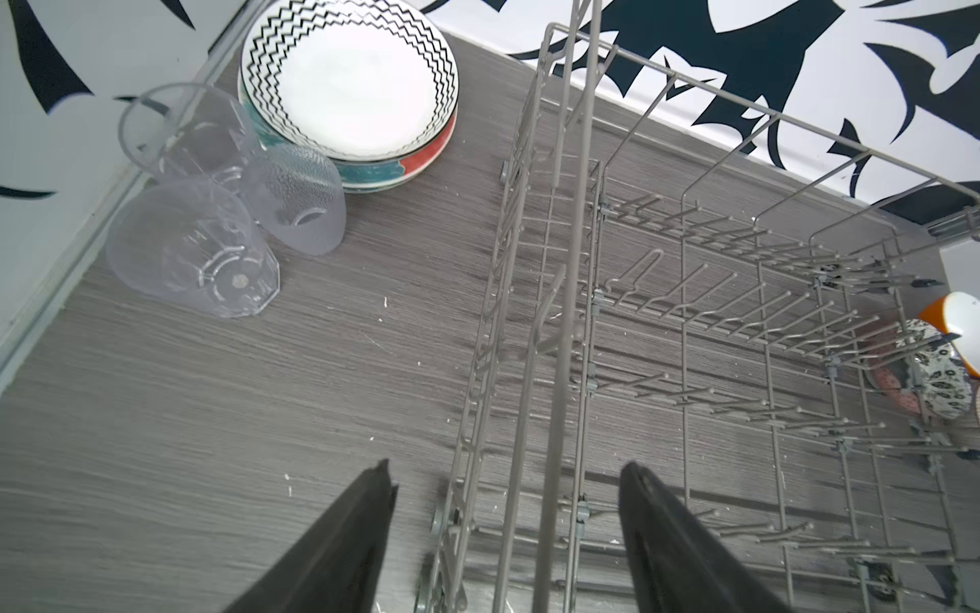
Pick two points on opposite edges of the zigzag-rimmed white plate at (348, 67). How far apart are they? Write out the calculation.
True size: about 20.5 cm
Edge pixels: (243, 80), (457, 80)
Apparent size = 457 - 243 = 214 px
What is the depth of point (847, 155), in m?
0.556
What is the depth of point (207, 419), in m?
0.282
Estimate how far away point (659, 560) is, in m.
0.072
